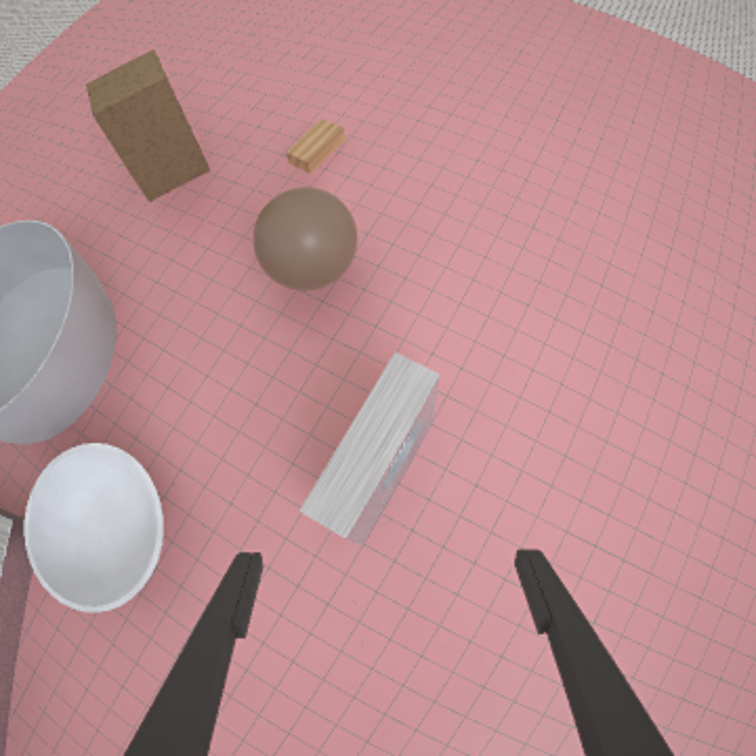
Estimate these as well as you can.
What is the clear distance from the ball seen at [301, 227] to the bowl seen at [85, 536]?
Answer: 0.12 m
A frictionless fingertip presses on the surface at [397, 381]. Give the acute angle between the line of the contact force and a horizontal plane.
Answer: 90 degrees
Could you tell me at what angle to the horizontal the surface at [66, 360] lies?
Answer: 89 degrees
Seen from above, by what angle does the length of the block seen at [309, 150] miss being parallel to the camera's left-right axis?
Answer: 54 degrees
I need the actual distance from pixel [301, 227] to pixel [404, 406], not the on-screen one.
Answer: 0.11 m
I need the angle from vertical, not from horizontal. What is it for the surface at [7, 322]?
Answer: 90 degrees
